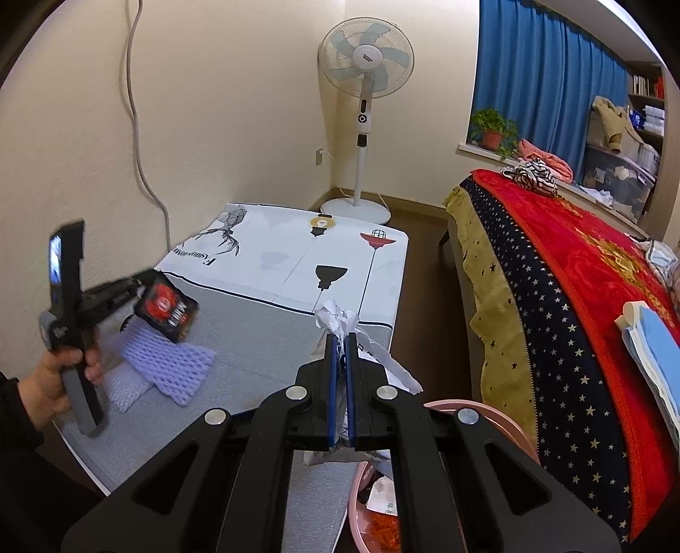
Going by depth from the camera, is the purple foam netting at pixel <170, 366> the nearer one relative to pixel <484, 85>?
yep

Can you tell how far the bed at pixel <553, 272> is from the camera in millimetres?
315mm or so.

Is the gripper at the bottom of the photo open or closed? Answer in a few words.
Closed, or nearly so.

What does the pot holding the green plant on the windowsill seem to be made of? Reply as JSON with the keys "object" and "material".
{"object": "plant pot", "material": "clay or plastic"}

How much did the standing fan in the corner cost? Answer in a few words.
Can't tell from the photo.

